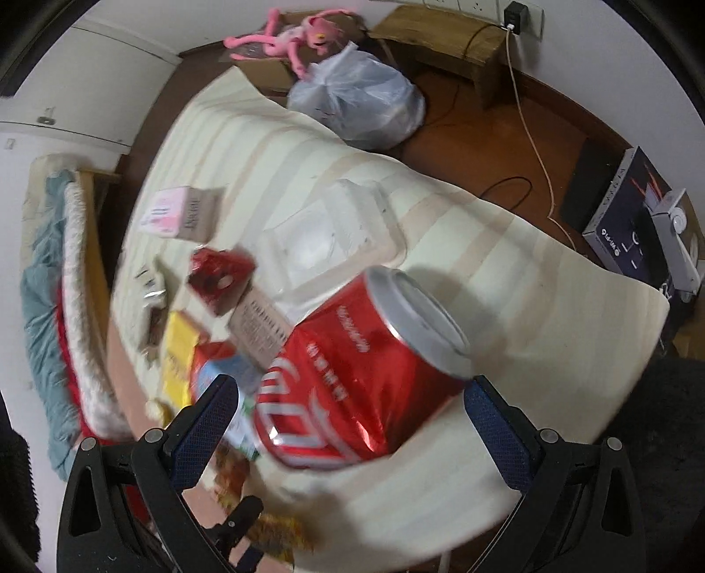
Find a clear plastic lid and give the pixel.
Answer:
(331, 234)

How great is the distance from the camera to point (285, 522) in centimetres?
16.2

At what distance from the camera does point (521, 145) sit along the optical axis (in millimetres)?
486

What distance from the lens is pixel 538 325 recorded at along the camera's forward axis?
120 millimetres

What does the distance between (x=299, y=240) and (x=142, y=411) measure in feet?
1.427

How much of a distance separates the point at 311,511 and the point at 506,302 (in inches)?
8.62

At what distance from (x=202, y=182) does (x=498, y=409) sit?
0.971 ft

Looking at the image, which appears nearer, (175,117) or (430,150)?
(430,150)

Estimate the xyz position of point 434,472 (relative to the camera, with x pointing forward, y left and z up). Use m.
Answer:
(0.142, -0.053, -0.110)

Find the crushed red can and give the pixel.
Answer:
[361, 379]

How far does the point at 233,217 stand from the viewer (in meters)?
0.207

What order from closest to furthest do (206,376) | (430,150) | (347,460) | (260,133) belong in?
1. (347,460)
2. (206,376)
3. (260,133)
4. (430,150)

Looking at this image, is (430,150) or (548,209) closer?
(548,209)

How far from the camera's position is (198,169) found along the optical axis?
0.766 feet

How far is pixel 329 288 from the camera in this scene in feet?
0.516

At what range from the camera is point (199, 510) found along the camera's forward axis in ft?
0.834

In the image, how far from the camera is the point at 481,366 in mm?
129

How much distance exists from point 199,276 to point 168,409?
22.6 centimetres

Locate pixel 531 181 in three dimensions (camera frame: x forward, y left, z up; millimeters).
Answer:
(486, -416, 273)
